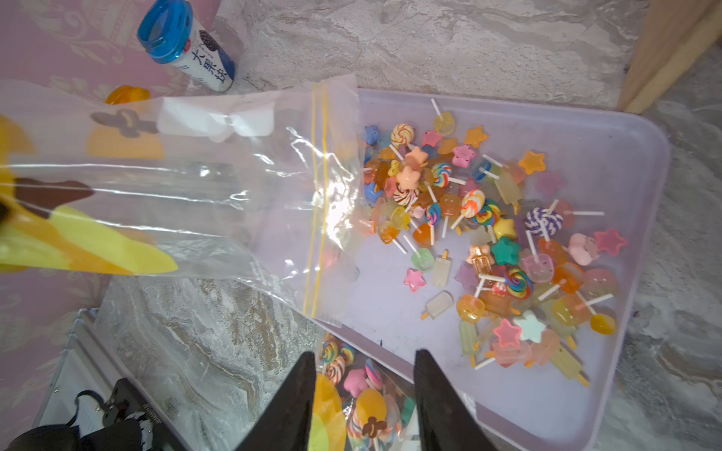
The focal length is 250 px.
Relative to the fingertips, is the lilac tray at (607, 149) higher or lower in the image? In the image, the lilac tray at (607, 149) appears higher than the fingertips.
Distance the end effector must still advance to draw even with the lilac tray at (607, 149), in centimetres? Around 16.2 cm to go.
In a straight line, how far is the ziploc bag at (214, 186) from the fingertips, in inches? Estimated at 3.9 in.
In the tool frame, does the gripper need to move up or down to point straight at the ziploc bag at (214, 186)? It's up.
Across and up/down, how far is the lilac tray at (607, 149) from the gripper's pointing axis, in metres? The gripper should go 0.213 m right and 0.042 m up.
